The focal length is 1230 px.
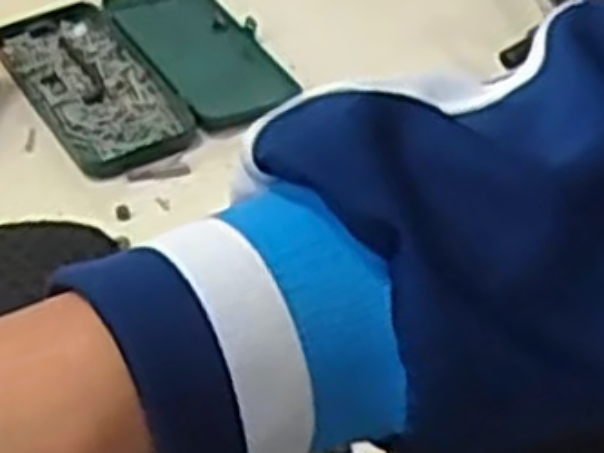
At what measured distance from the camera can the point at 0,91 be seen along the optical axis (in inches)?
48.11

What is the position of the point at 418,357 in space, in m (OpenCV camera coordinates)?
(0.024, 0.028, 0.258)

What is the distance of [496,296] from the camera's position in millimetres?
261

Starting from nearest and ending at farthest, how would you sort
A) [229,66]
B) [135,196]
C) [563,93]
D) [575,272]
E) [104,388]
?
[104,388]
[575,272]
[563,93]
[135,196]
[229,66]

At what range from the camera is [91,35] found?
1.289m

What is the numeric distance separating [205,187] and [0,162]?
195 mm

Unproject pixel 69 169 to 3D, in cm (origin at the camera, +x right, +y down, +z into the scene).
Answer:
(-22.1, -5.4, 117.0)

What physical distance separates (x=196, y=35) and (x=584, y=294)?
108.5 centimetres

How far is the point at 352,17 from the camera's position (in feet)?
4.628

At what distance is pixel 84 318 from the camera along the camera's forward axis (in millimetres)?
248

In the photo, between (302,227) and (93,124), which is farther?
(93,124)

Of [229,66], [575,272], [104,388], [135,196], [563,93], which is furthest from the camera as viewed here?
[229,66]

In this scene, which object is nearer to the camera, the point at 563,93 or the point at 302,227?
the point at 302,227

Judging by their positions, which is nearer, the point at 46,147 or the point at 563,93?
the point at 563,93

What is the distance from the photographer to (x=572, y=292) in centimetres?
26.5

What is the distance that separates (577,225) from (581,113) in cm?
3.1

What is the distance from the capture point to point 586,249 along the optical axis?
26.4 centimetres

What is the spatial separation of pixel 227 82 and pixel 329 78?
0.148m

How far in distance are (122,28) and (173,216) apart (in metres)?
0.275

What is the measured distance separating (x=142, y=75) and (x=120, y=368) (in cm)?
102.6

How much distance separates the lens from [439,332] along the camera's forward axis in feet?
0.847

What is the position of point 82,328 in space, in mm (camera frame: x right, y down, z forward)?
(-44, 21, 245)

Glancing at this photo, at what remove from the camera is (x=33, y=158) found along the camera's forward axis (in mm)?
1173
